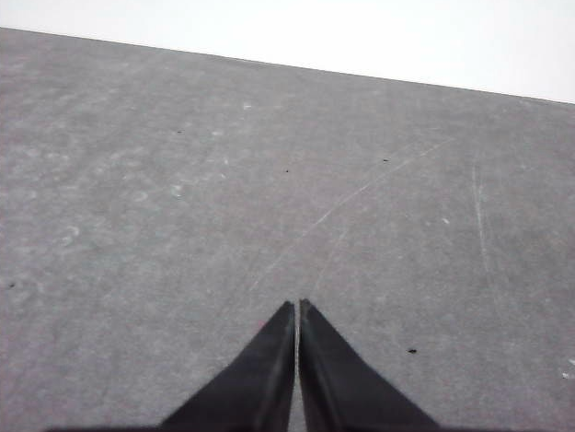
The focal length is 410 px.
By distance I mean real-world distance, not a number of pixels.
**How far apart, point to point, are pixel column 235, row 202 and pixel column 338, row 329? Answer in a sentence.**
Measured in 3D, the distance from pixel column 235, row 202 to pixel column 338, row 329 is 15 cm.

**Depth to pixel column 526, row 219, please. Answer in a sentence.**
Looking through the camera, pixel column 526, row 219 is about 38 cm away.

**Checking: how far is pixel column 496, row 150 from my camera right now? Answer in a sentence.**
From the lens, pixel column 496, row 150 is about 50 cm away.

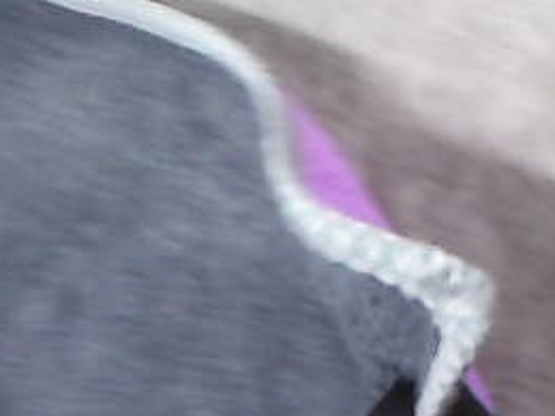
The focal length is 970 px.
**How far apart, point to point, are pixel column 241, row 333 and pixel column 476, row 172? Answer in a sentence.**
Measured in 3D, the distance from pixel column 241, row 333 to pixel column 476, row 172 is 5 cm.

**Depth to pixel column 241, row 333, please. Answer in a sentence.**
Looking through the camera, pixel column 241, row 333 is about 17 cm away.

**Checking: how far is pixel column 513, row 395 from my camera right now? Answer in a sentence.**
From the lens, pixel column 513, row 395 is about 14 cm away.

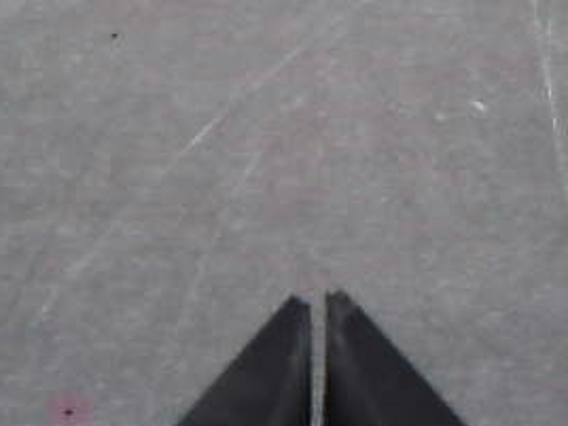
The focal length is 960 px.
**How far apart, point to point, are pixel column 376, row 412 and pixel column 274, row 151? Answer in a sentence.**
Measured in 3D, the distance from pixel column 376, row 412 to pixel column 274, row 151 is 25 cm.

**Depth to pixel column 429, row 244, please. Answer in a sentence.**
Looking through the camera, pixel column 429, row 244 is about 31 cm away.

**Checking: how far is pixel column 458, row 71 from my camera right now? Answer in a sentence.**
From the lens, pixel column 458, row 71 is about 39 cm away.

